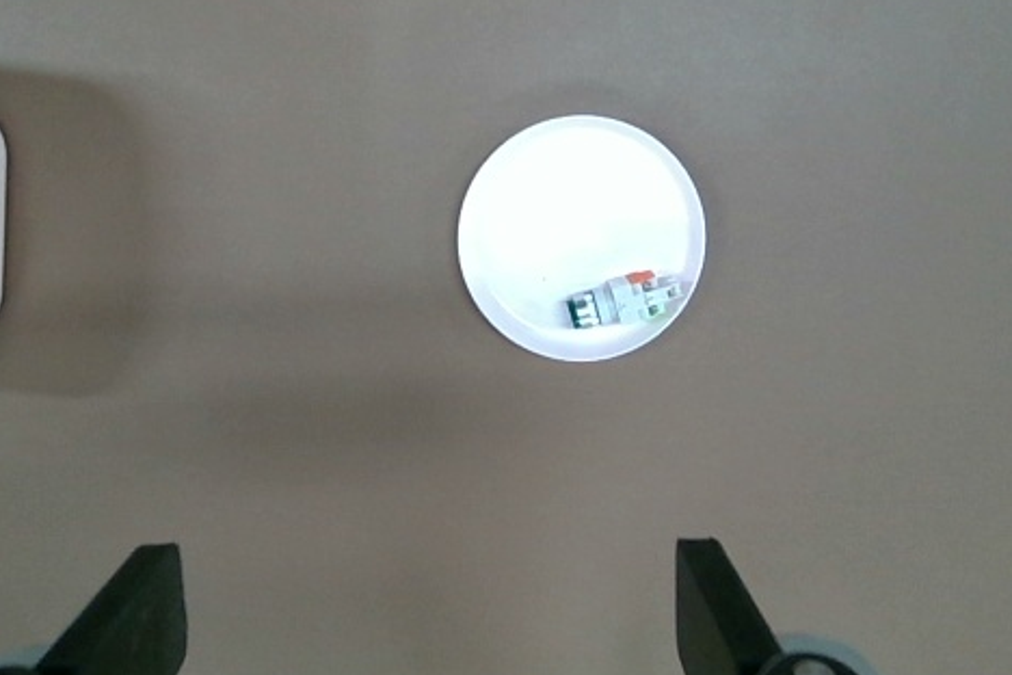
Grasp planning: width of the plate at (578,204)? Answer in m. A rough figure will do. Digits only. 0.19
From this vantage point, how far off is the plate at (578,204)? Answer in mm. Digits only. 639
